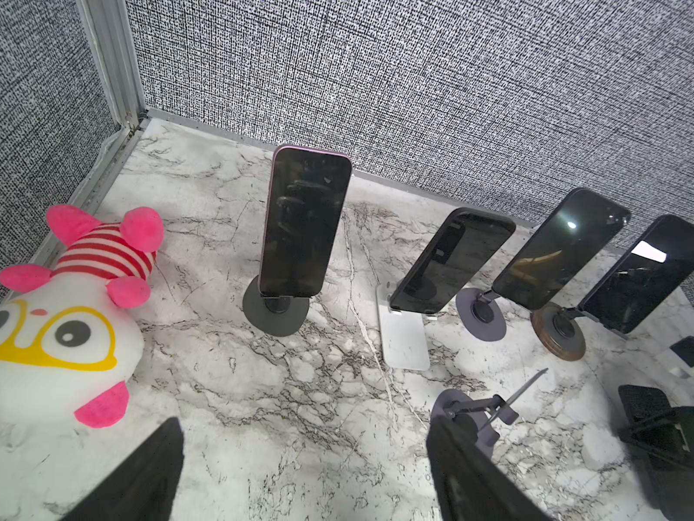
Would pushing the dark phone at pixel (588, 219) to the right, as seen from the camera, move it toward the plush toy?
no
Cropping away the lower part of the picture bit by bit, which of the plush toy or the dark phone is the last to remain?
the dark phone
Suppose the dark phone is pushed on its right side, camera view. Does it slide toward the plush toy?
yes
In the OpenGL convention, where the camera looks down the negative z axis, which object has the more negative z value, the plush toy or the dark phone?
the dark phone
